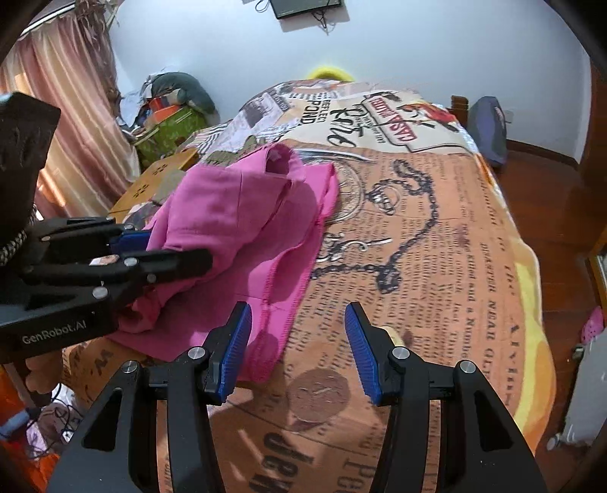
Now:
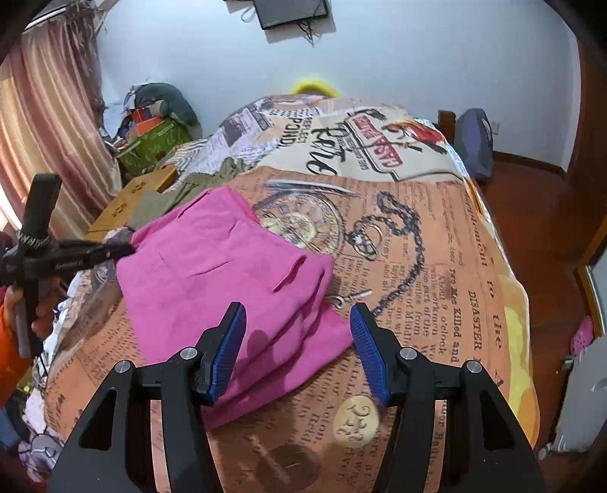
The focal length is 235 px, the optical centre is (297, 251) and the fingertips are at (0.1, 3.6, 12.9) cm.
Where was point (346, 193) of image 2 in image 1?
[365, 160]
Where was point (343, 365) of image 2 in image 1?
[367, 299]
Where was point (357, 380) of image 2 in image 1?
[380, 317]
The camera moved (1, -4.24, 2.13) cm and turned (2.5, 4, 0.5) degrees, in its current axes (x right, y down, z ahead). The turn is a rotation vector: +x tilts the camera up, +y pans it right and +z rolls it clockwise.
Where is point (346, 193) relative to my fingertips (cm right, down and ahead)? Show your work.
Same point in image 1: (365, 160)
Lens distortion: too large to triangulate
Depth ≈ 31.5 cm
Right of the camera ≈ 6.8 cm
Down from the camera ≈ -8.1 cm
From the fingertips = (right, down, depth) − fingertips = (6.8, -8.1, 31.5) − (0.1, 3.6, 12.9) = (6.7, -11.7, 18.6) cm
Between the fingers? no
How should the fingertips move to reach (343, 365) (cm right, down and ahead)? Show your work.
Same point in image 1: (367, 299)
Lens distortion: too large to triangulate
Depth ≈ 16.5 cm
Right of the camera ≈ 3.6 cm
Down from the camera ≈ 8.8 cm
From the fingertips = (right, down, depth) − fingertips = (3.6, 8.8, 16.5) − (0.1, 3.6, 12.9) = (3.5, 5.2, 3.6) cm
Between the fingers? no
